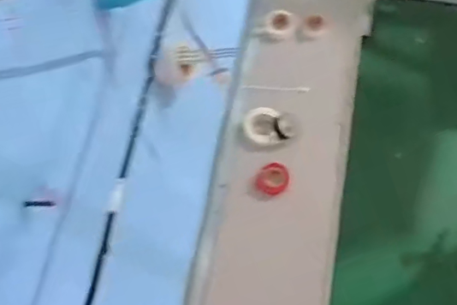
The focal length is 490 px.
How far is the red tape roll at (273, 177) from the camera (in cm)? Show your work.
Edges: (253, 180), (289, 180)
Real size ≈ 6.4 cm
Size in pixels = 289 - 253 = 36 px
Distance = focal length × real size / size in pixels = 490 × 6.4 / 36 = 87.1 cm
